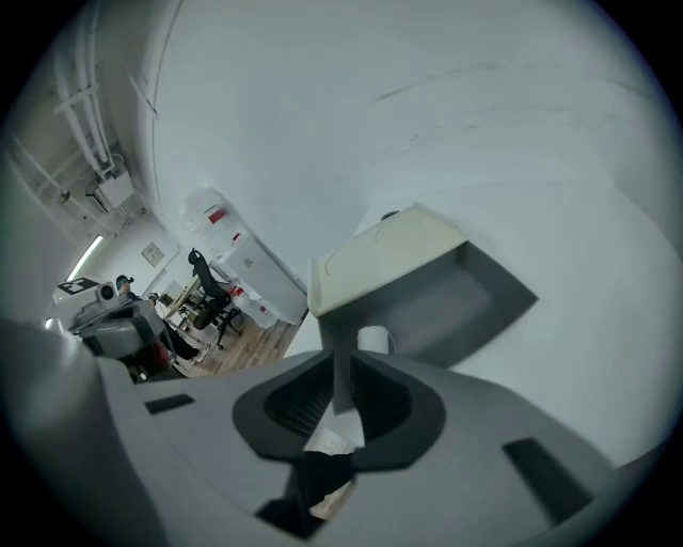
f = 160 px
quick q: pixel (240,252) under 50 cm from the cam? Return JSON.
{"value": false}
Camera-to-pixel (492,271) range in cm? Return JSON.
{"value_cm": 15.2}
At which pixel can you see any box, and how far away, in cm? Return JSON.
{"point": [470, 294], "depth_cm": 18.8}
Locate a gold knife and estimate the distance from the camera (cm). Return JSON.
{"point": null, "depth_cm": null}
